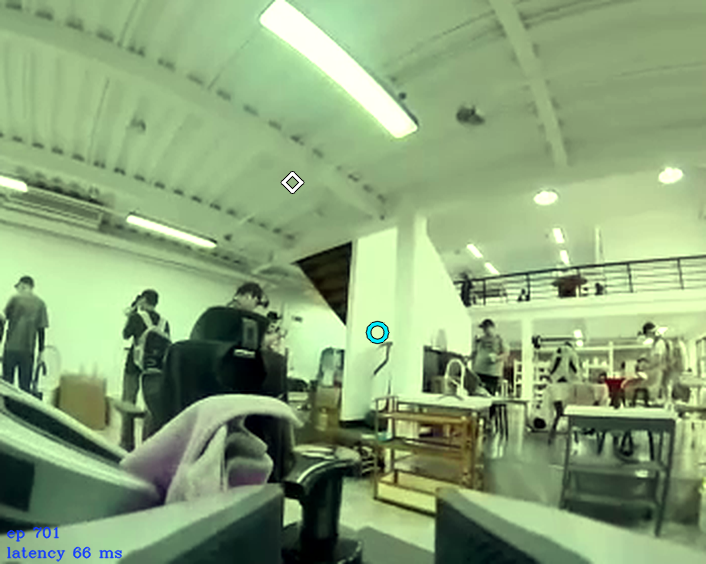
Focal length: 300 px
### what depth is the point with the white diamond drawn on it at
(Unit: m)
About 3.37 m from the camera.

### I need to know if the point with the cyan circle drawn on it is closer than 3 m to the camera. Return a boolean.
false

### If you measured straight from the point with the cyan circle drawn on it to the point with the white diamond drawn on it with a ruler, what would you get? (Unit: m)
~2.05 m

